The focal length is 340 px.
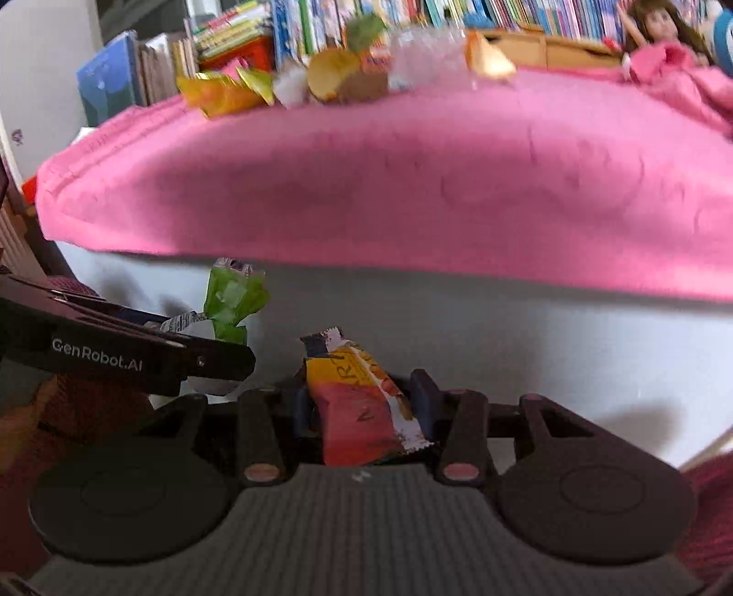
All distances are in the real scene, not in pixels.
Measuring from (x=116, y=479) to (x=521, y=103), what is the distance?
0.941ft

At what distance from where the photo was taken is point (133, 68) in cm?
48.0

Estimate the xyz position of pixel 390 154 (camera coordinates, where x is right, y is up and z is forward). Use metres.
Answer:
(0.014, 0.067, 0.157)

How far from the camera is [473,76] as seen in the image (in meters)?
0.26

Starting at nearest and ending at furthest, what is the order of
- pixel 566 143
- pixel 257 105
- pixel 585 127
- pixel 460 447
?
pixel 460 447 < pixel 566 143 < pixel 585 127 < pixel 257 105

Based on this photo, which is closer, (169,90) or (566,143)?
(566,143)

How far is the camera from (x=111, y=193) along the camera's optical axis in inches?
10.06

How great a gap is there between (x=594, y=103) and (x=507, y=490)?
32.8 centimetres

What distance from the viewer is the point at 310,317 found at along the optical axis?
1.085 ft

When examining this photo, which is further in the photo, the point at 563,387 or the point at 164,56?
the point at 164,56

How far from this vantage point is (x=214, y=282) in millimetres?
168

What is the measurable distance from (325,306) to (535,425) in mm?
256

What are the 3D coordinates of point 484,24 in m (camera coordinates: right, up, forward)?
(0.255, 0.554, 0.513)

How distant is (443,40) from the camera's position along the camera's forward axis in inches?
9.94

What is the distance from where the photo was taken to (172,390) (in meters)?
0.11

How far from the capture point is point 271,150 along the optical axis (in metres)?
0.18

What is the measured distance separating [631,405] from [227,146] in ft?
1.40

